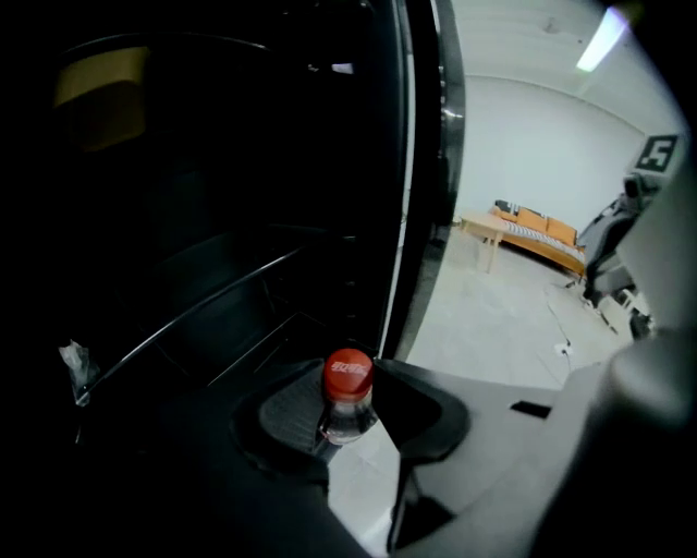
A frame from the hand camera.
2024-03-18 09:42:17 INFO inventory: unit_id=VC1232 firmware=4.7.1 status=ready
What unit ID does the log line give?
VC1232

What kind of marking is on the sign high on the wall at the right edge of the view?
A black and white square marker pattern

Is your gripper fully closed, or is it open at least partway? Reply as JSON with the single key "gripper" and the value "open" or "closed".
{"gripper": "open"}

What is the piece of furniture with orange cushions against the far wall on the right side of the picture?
A sofa

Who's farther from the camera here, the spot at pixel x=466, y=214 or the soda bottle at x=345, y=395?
the spot at pixel x=466, y=214

